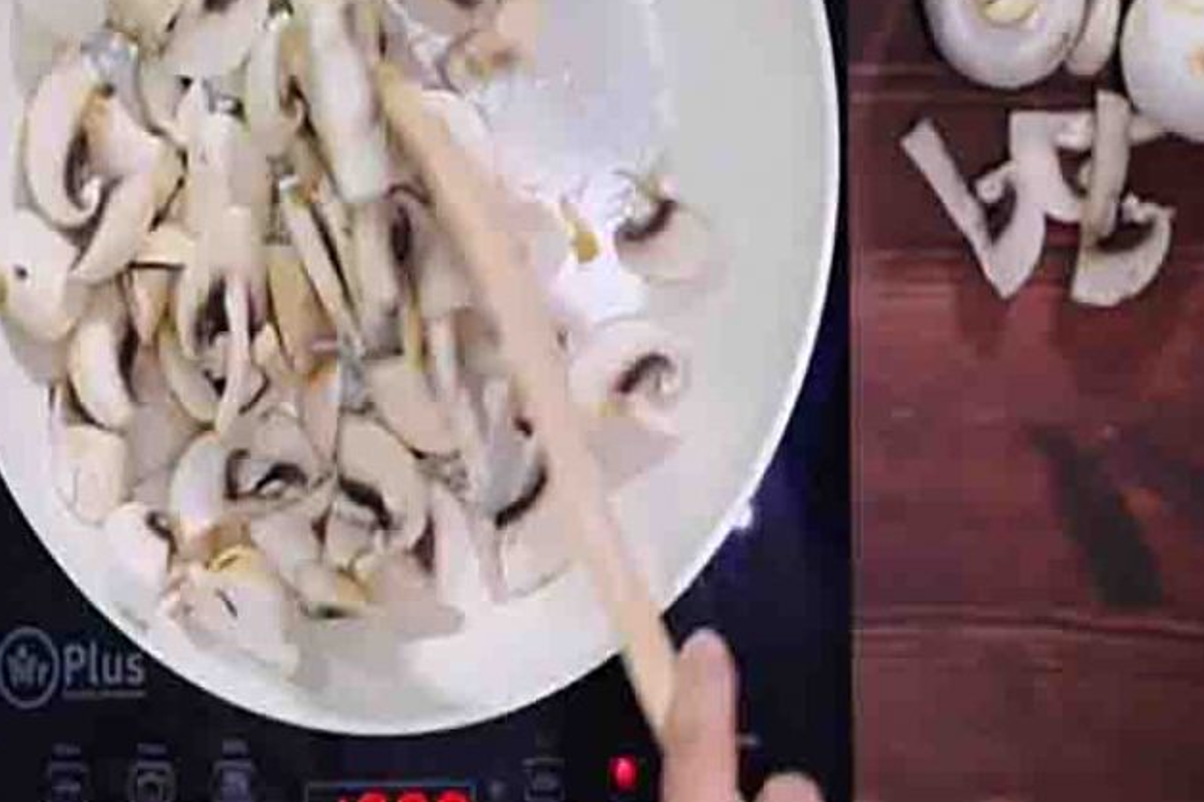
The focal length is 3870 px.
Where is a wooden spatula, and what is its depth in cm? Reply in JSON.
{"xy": [535, 383], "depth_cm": 95.9}
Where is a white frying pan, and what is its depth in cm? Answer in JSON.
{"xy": [598, 92], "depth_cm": 102.5}
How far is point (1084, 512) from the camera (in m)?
1.037
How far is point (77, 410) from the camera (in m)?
0.990
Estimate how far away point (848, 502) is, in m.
1.015
